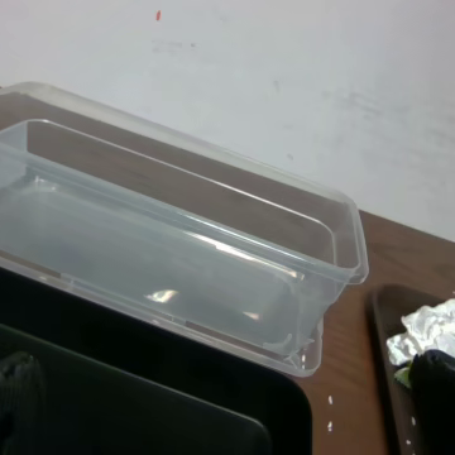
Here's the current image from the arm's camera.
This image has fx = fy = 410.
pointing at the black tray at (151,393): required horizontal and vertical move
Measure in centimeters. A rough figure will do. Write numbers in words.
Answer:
left five centimetres and down fourteen centimetres
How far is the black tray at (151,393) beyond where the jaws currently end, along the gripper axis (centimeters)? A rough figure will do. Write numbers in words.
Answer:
twelve centimetres
